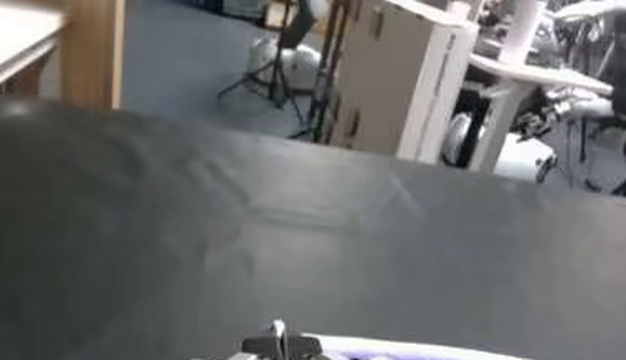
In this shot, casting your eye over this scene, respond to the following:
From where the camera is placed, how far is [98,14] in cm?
101.1

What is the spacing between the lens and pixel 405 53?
4.630 feet

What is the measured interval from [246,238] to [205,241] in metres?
0.03

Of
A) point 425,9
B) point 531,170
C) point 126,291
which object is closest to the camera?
point 126,291

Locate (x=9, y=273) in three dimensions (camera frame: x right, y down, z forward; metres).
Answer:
(-0.183, 0.056, 0.306)

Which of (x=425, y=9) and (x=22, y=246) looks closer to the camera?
(x=22, y=246)

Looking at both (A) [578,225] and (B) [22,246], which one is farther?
(A) [578,225]

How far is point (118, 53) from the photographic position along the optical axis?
3.357ft

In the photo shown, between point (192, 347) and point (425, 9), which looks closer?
point (192, 347)

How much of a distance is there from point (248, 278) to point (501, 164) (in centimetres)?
273.7

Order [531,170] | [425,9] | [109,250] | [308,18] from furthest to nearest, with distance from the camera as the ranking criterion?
[308,18], [531,170], [425,9], [109,250]

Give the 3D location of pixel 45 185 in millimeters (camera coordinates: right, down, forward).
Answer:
(-210, 4, 407)

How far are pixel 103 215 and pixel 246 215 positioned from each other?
0.11m

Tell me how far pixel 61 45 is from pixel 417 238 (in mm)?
894

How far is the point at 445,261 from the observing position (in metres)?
0.45

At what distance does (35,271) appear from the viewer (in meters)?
0.31

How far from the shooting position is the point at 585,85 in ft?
4.78

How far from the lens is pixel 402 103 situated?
4.590 ft

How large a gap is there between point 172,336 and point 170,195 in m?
0.17

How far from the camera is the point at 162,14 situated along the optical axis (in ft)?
17.87

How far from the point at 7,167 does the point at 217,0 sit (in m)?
6.28

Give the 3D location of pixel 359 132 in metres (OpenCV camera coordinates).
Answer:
(0.137, -0.142, 1.710)

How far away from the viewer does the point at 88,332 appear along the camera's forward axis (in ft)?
0.92
